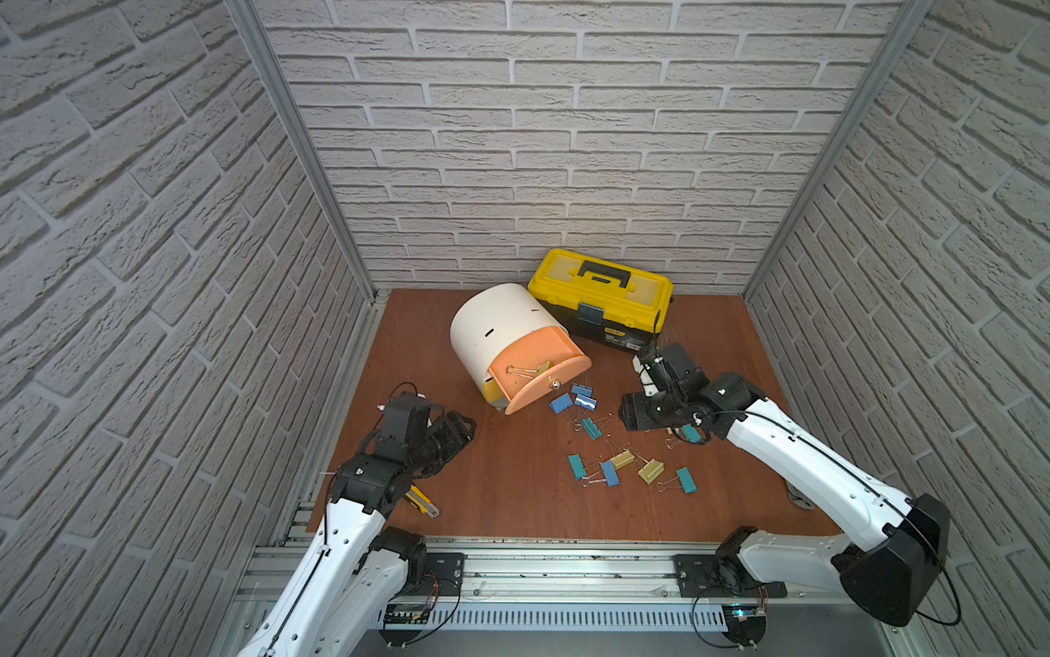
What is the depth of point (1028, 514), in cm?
54.6
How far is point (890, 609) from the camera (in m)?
0.417
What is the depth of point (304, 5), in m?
0.718
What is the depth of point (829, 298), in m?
0.918
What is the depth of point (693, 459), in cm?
91.5
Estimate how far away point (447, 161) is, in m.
0.945
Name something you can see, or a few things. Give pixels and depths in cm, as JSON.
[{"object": "blue binder clip", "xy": [564, 401], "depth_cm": 98.2}, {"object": "blue binder clip shiny", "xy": [587, 402], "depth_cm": 98.0}, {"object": "teal binder clip", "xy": [591, 427], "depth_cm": 94.2}, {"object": "teal binder clip", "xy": [682, 479], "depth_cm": 87.0}]
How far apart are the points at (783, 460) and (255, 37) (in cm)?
110.6
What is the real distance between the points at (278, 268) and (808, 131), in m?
1.198
